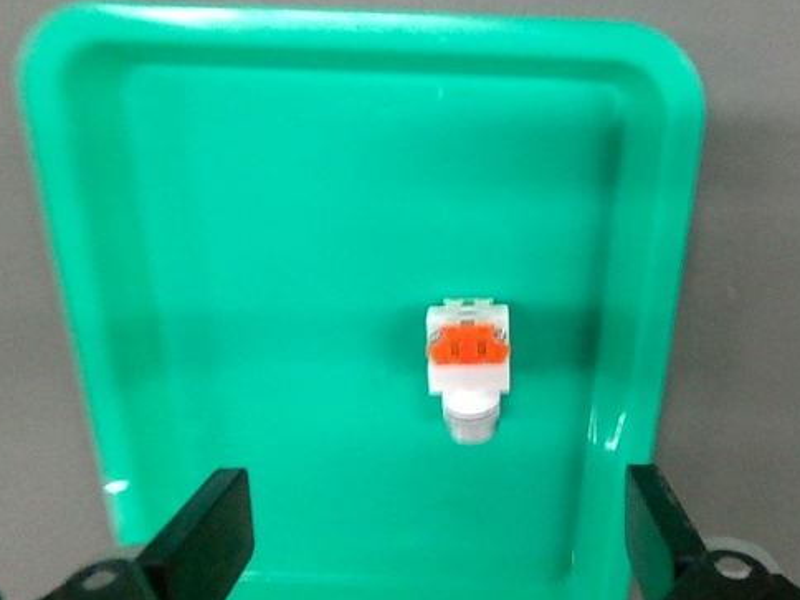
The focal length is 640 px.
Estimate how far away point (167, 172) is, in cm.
28.0
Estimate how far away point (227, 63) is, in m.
0.261
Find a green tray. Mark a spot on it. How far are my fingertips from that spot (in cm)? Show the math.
Where the fingertips would meet: at (440, 508), depth ≈ 16.4 cm
Green tray: at (271, 184), depth ≈ 28.2 cm
Forward = object depth − fingertip depth = 28.2 − 16.4 = 11.8 cm
Right of the fingertips ≈ -8.2 cm
Down from the fingertips ≈ -9.9 cm
Total distance = √(forward² + right² + down²) = √(11.8² + (-8.2)² + (-9.9)²) = 17.4 cm
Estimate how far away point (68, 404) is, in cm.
32.6
